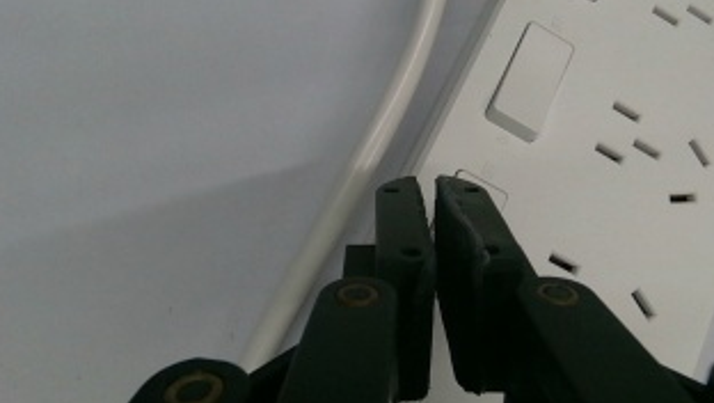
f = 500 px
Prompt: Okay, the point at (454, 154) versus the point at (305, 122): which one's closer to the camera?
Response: The point at (454, 154).

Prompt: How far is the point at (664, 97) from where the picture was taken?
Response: Approx. 12.4 centimeters.

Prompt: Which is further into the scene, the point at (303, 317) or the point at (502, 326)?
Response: The point at (303, 317).

